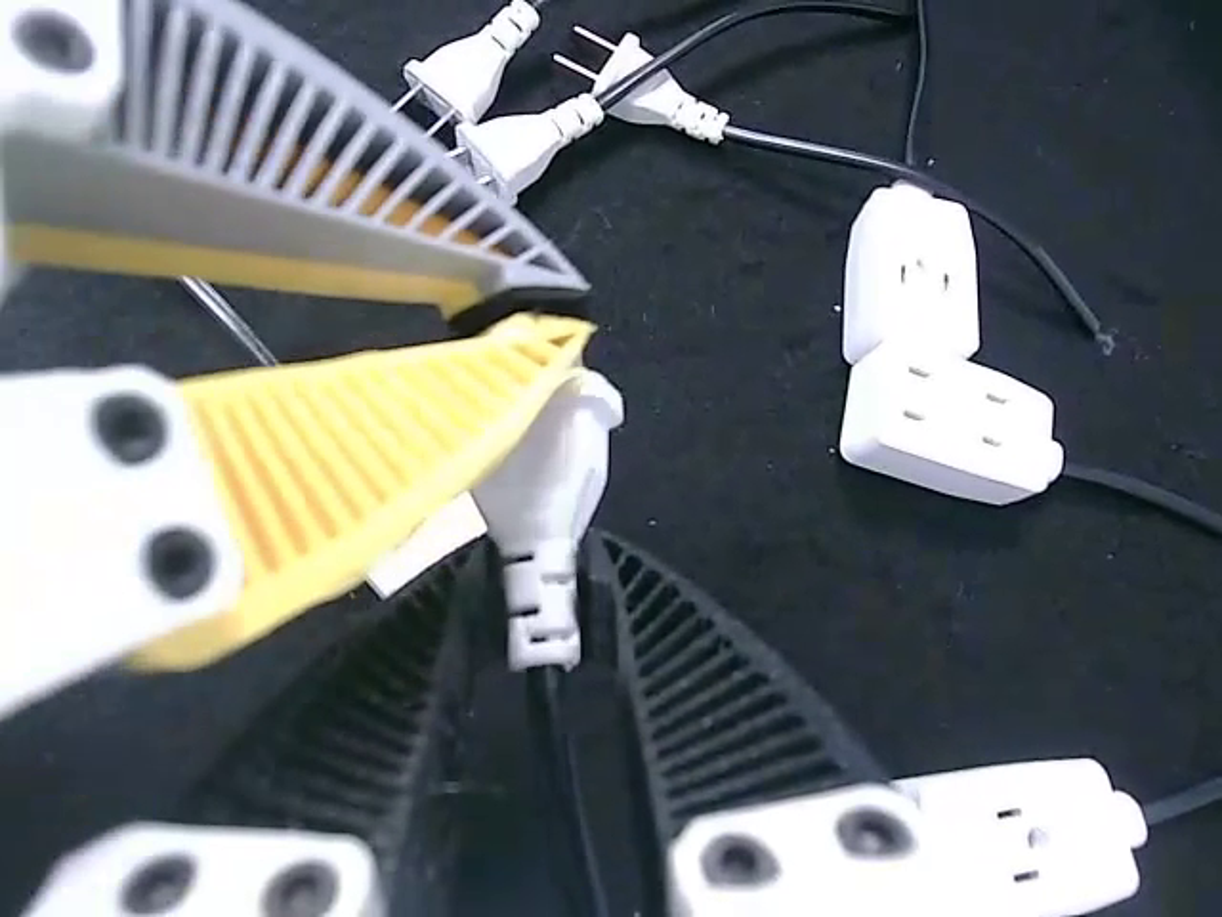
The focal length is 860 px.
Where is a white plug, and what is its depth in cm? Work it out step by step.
Position in the image: (461, 75)
Opposite edges: (455, 41), (492, 104)
Size in pixels = √((492 - 455)² + (104 - 41)²) = 73 px
Physical size ≈ 2.0 cm
Depth = focal length · physical size / size in pixels = 860 · 2.0 / 73 = 23.6 cm
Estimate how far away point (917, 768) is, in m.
0.201
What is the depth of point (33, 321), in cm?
20.7
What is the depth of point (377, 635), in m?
0.105
